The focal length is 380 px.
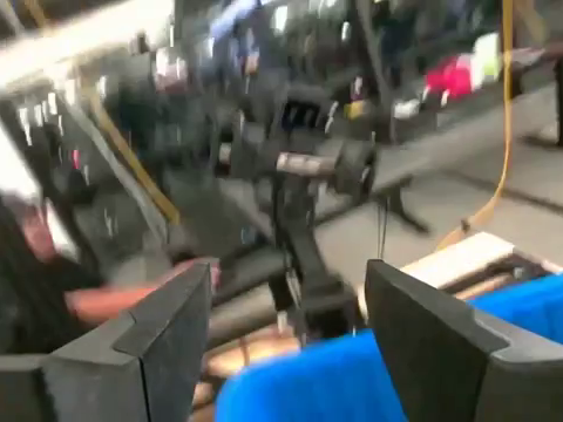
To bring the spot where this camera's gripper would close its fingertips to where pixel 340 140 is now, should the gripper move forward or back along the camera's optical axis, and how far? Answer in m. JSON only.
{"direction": "forward", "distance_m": 0.328}

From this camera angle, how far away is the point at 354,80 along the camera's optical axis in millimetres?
3941

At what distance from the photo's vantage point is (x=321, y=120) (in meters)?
0.433

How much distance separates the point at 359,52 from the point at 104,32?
2.400 m

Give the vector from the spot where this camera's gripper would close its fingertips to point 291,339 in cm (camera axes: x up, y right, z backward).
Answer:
(-21.9, 1.4, -59.8)

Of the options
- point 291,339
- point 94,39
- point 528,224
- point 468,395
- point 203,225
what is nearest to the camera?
point 468,395

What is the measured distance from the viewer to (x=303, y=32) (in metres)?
3.722

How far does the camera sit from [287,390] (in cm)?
42.6

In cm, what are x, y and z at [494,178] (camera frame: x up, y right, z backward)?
(24.2, 158.3, -293.9)

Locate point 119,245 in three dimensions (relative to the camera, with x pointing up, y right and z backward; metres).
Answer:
(-0.313, -1.476, -3.358)

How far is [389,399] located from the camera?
1.403 feet

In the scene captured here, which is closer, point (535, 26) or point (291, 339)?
point (291, 339)

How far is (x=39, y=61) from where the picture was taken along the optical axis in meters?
2.992

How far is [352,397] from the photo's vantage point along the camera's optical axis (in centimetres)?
42.8

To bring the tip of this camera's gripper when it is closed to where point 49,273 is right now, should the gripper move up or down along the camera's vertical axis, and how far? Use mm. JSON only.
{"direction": "down", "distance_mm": 63}

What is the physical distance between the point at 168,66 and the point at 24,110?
4.140 feet

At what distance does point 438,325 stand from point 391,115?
257.7 centimetres

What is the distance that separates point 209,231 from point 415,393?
1.112 metres

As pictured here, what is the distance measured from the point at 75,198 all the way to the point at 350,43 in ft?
9.898

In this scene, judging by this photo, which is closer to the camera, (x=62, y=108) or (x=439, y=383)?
(x=439, y=383)

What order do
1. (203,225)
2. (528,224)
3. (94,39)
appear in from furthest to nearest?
(94,39), (528,224), (203,225)

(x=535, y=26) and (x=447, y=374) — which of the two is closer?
(x=447, y=374)

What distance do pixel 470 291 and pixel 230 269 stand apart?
0.510m

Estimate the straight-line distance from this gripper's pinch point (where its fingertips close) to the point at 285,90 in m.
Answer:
0.351

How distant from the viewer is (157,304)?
0.251 ft

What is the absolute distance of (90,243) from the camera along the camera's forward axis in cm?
331.8

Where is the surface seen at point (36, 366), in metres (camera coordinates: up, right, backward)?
(-0.015, -0.023, -0.034)
